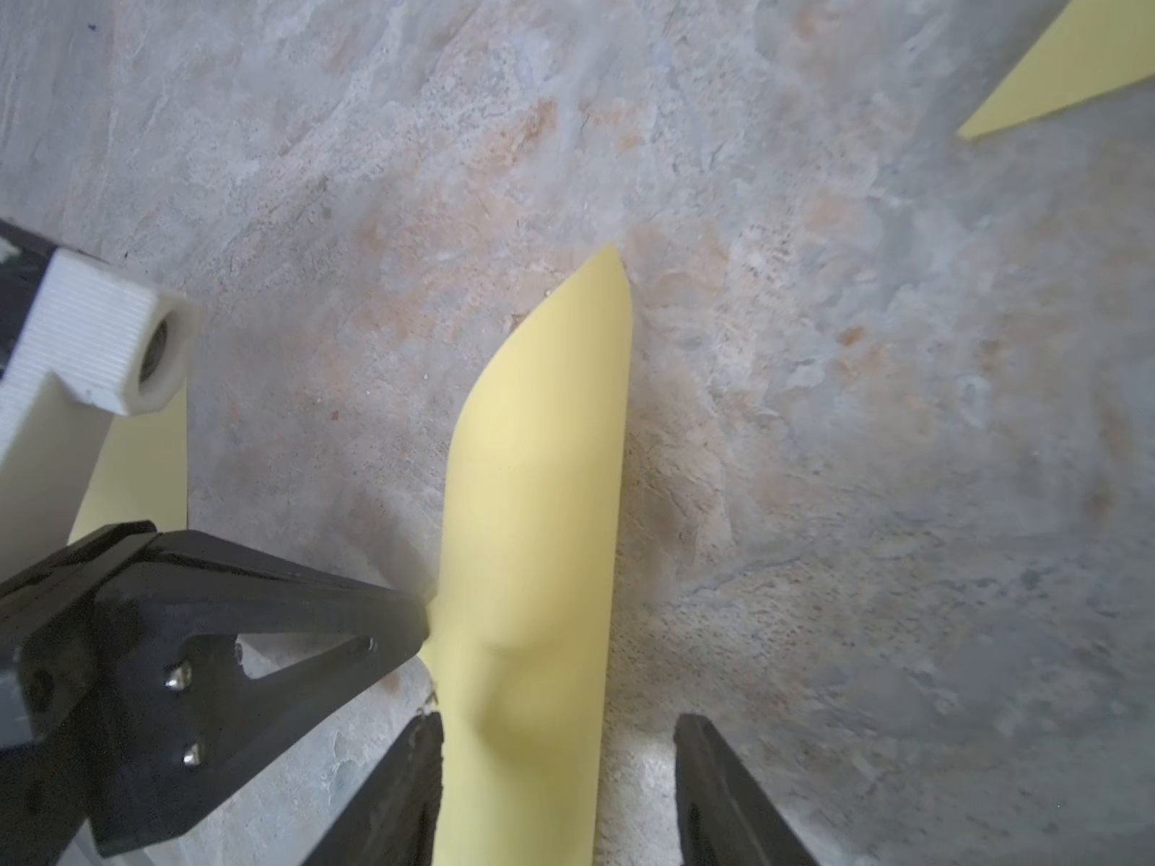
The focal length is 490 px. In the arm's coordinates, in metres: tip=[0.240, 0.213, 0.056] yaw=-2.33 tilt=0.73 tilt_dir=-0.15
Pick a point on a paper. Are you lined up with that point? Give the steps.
Paper: pixel (522, 605)
Where the gripper would land, going straight down: (634, 672)
Offset right in the picture ≈ -0.021 m
Offset up in the picture ≈ 0.019 m
Picture right, in the arm's axes = (cos(yaw), sin(yaw)) = (cos(-2.33), sin(-2.33)) = (-0.688, -0.725)
Picture up, in the arm's axes = (-sin(yaw), cos(yaw)) = (0.725, -0.688)
Move = offset right × picture right + offset up × picture up = -0.021 × (-0.688, -0.725) + 0.019 × (0.725, -0.688) = (0.028, 0.002) m
New position = tip + move = (0.240, 0.213) + (0.028, 0.002) = (0.268, 0.215) m
Length of the move = √(0.028² + 0.002²) = 0.028 m
Lined up (within 0.02 m)? 0.028 ≥ 0.02, so no
